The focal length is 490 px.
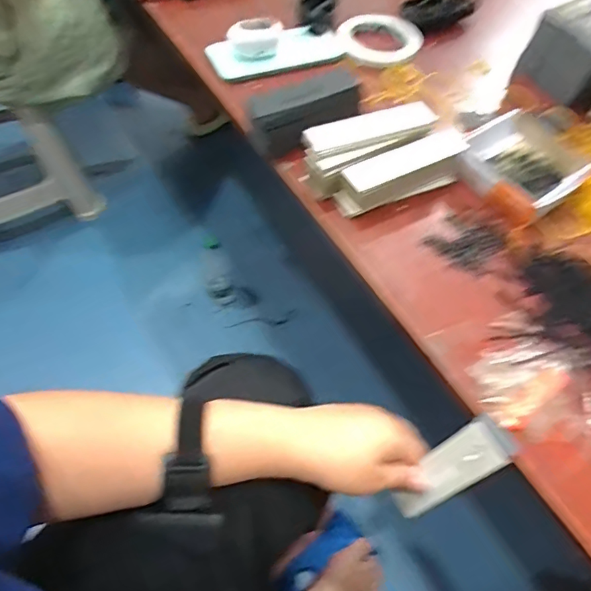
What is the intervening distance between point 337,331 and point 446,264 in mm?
764

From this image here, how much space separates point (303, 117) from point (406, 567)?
931 millimetres

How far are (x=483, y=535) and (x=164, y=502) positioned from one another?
2.760 ft

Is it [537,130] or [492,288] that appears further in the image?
[537,130]

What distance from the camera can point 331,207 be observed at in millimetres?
477

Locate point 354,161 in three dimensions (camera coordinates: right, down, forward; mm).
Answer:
(56, -129, 460)

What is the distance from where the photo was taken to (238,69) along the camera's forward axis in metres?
0.594

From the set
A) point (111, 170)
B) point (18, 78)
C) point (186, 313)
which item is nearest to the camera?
point (18, 78)

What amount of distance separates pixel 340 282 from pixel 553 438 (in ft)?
2.699

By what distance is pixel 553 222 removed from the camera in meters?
0.473

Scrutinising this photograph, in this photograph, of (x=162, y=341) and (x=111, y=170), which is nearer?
(x=162, y=341)

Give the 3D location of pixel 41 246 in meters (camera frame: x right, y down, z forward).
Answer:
(-0.721, -0.139, 1.378)

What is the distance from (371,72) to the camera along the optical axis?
590mm

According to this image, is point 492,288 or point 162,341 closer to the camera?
point 492,288

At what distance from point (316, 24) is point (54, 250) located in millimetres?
1070

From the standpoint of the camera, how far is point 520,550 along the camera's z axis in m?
0.958

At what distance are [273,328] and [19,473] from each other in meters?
0.977

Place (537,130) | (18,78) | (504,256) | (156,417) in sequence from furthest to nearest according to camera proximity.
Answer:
(18,78) > (537,130) > (504,256) > (156,417)

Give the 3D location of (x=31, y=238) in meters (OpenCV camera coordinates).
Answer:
(-0.735, -0.159, 1.354)

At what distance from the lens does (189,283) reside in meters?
1.256

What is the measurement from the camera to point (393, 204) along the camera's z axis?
0.479m

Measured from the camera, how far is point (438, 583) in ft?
3.274

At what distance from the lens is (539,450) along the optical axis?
1.155 ft
